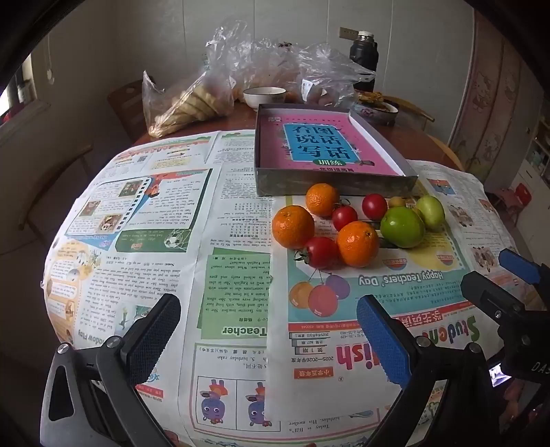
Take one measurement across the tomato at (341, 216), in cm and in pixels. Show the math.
Physical span ≈ 2.7 cm
Opposite edges: (332, 222), (354, 209)
Span in pixels = √((354 − 332)² + (222 − 209)²) = 26 px
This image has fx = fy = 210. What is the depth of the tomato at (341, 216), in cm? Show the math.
Distance from the camera = focal length × physical span / span in pixels = 210 × 2.7 / 26 = 21.8 cm
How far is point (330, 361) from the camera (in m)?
0.137
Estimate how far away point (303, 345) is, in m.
0.147
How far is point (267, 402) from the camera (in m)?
0.118
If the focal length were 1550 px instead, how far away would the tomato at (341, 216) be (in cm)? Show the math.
Distance from the camera = focal length × physical span / span in pixels = 1550 × 2.7 / 26 = 161.0 cm
